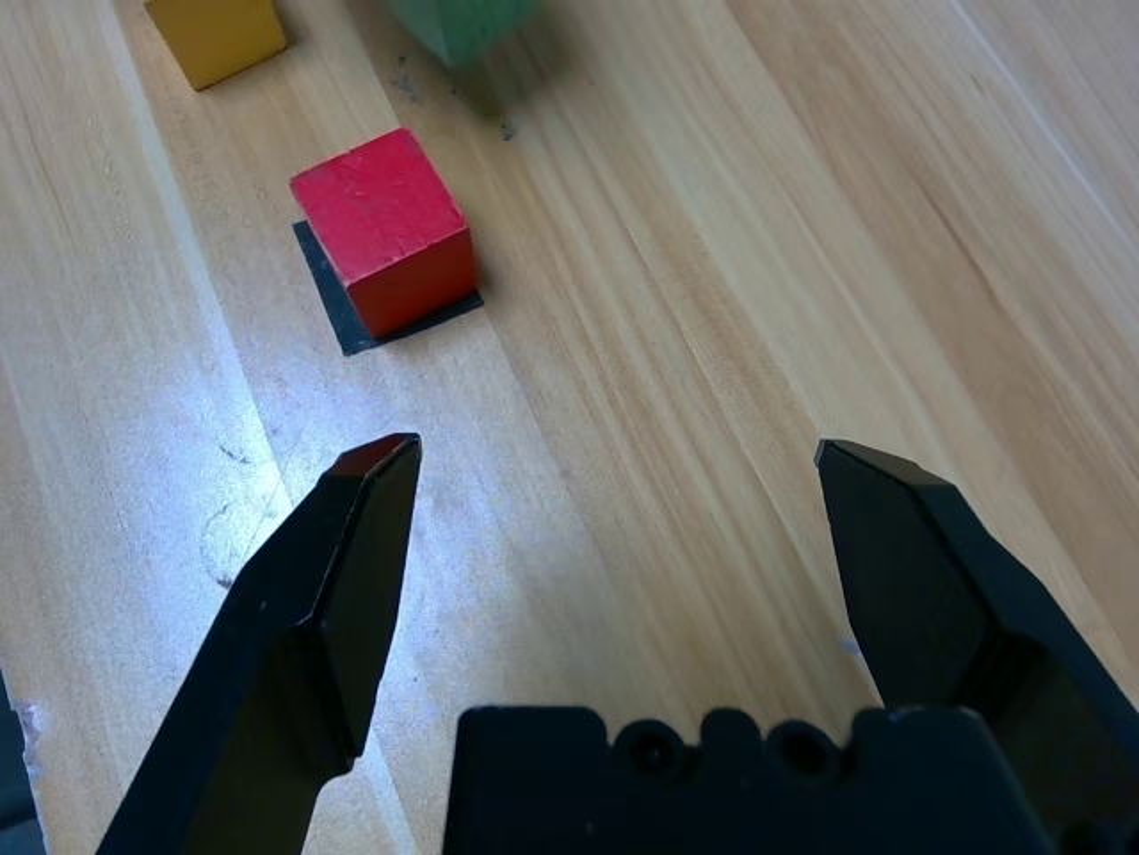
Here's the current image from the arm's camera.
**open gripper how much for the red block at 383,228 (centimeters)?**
My estimate is 4.0 centimeters.

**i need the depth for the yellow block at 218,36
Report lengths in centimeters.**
Roughly 24.4 centimeters from the viewpoint.

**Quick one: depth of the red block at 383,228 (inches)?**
Looks like 7.9 inches.

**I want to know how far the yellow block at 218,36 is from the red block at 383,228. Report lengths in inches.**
It comes to 4.5 inches.

